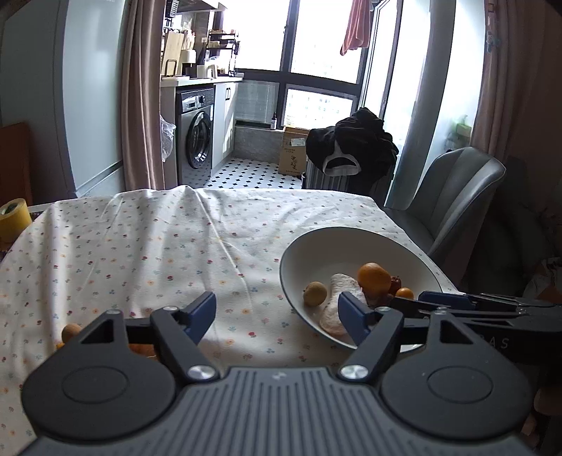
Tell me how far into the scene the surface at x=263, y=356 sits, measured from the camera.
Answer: About 22.4 centimetres
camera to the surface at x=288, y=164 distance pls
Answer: About 246.0 centimetres
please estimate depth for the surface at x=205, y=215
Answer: About 41.7 centimetres
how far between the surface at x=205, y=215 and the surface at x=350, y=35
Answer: About 199.9 centimetres
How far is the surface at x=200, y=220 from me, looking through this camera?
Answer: About 40.4 centimetres
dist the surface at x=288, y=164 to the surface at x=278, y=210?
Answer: About 209.9 centimetres
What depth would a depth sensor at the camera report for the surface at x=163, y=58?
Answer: About 117.7 centimetres
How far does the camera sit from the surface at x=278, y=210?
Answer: About 46.0 centimetres
